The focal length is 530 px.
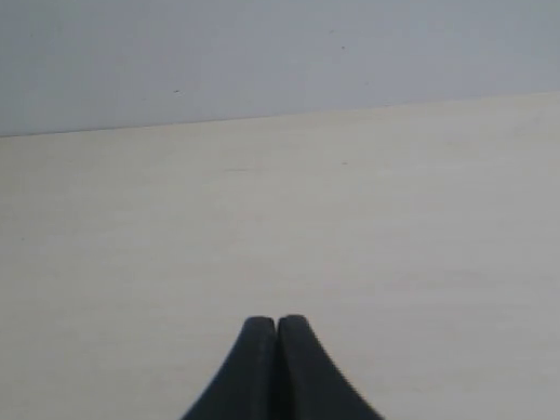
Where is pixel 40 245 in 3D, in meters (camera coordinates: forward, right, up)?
(0.465, -0.209, -0.031)

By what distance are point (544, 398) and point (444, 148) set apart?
1.037 ft

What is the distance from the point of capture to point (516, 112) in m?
0.645

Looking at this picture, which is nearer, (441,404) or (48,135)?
(441,404)

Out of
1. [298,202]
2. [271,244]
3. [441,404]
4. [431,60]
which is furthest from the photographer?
[431,60]

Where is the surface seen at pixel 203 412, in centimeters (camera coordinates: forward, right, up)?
(7.9, -1.1, -3.0)

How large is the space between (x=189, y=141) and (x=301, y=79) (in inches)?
6.25

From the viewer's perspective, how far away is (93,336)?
37.3 cm

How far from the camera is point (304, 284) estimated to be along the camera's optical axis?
0.408m

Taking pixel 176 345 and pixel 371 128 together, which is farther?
pixel 371 128

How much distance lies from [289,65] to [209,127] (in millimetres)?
124

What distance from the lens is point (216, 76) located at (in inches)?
25.85

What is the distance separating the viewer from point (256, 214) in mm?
490

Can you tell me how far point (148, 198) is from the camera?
52.2 centimetres

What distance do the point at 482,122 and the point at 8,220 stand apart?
1.702 feet

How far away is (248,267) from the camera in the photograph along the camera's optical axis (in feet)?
1.402

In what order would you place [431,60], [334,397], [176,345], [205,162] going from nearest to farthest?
[334,397], [176,345], [205,162], [431,60]

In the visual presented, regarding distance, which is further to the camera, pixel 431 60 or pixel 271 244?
pixel 431 60

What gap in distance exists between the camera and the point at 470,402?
31.6 cm

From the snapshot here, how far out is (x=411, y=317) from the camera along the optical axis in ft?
1.228

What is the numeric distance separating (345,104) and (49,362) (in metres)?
0.465

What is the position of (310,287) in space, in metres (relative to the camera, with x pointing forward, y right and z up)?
(0.405, 0.023, -0.059)

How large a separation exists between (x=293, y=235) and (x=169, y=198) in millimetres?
138
